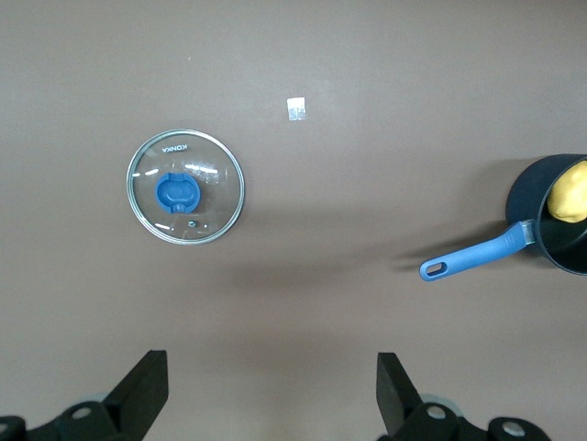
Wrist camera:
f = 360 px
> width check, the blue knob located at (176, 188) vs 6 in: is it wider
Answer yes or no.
No.
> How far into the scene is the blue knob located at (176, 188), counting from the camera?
Approximately 47.6 cm.
